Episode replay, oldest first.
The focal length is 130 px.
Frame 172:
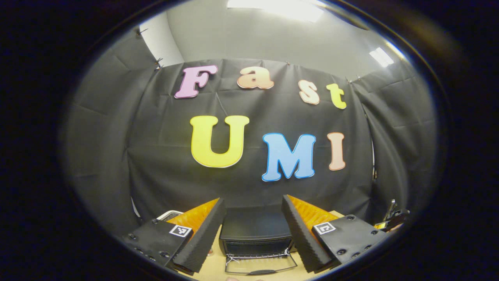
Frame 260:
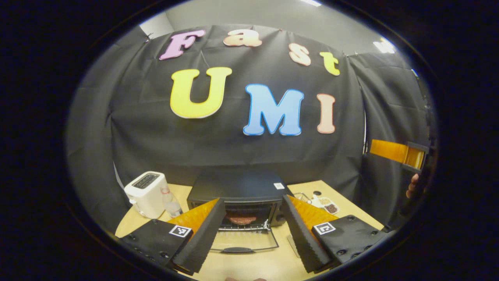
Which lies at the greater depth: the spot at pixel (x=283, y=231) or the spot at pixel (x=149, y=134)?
spot at pixel (x=149, y=134)
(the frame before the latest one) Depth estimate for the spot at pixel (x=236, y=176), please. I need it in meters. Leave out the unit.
0.650
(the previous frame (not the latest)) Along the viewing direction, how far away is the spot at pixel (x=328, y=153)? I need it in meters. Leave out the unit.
0.743
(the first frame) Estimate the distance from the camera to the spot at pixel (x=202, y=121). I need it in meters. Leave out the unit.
0.665
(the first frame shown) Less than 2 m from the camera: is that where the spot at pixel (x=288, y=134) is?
Yes.
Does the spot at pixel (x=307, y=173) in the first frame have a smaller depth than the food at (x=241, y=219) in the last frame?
No.
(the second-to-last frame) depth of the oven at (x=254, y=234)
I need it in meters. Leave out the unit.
0.338
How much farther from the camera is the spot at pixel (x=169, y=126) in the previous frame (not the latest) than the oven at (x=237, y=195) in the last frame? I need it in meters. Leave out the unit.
0.274
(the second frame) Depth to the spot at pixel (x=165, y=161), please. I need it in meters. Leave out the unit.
0.601
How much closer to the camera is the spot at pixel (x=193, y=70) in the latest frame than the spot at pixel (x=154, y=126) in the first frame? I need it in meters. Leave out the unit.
0.091
